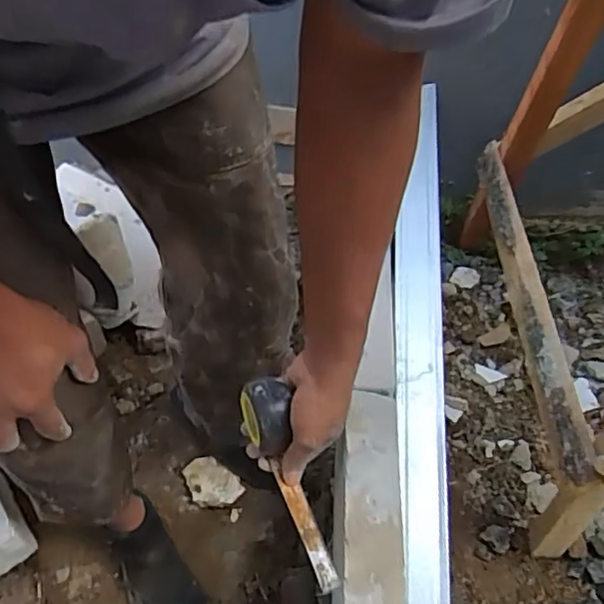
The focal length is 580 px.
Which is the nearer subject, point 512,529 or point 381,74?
point 381,74

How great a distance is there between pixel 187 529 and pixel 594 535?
65.8cm

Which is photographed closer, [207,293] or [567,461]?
[207,293]

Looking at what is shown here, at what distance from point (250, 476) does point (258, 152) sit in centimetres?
67.2

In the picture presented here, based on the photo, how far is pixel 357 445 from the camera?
0.78 m

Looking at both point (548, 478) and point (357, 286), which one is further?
point (548, 478)

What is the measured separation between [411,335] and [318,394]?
41.6cm

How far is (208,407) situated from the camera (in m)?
0.76

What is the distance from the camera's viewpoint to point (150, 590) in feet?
2.54

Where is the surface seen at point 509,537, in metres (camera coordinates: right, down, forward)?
(0.338, 0.385, 0.886)

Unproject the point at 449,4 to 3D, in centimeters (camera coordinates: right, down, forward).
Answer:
(7.8, -15.2, 32.0)

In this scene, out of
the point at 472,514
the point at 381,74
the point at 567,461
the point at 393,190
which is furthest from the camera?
the point at 472,514

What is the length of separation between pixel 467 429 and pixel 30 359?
0.78 metres

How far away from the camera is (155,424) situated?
101.0cm

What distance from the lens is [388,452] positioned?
77.0 cm

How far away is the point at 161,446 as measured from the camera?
97.6 cm

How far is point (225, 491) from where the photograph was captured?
930 mm

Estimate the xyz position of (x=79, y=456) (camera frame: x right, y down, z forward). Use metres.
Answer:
(-0.227, 0.162, 0.596)

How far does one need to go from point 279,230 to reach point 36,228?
22.4 centimetres

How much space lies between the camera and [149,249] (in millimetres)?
1088

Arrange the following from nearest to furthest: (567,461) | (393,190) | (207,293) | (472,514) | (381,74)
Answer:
(381,74), (393,190), (207,293), (567,461), (472,514)

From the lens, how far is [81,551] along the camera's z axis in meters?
0.84

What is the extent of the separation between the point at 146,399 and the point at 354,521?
50.0 cm
